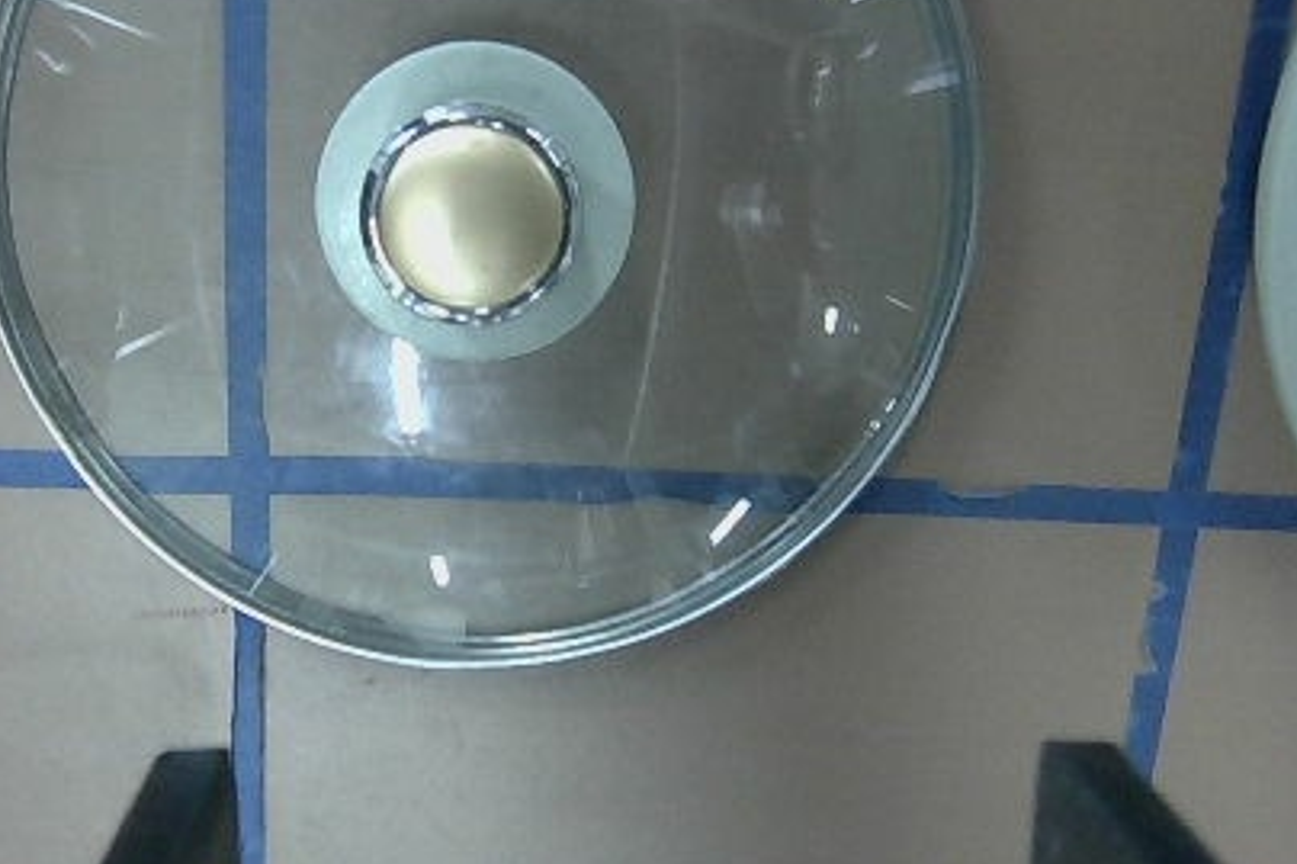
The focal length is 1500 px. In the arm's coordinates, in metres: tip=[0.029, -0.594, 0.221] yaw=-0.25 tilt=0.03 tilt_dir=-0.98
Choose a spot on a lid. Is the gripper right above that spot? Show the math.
Lid: pixel (476, 101)
Where the gripper would land: (570, 389)
Gap right in the image: about -0.020 m
Gap up in the image: about 0.070 m
Image right, in the arm's axes = (cos(yaw), sin(yaw)) = (cos(-0.25), sin(-0.25)) = (0.969, -0.247)
Image up, in the arm's axes = (-sin(yaw), cos(yaw)) = (0.247, 0.969)
Move = gap right * image right + gap up * image up = -0.020 * (0.969, -0.247) + 0.070 * (0.247, 0.969) = (-0.002, 0.073) m
Target = tip + move = (0.029, -0.594) + (-0.002, 0.073) = (0.027, -0.521) m
Distance to move = sqrt((-0.002)^2 + 0.073^2) = 0.073 m
Lined up (within 0.02 m)? 0.073 >= 0.02, so no
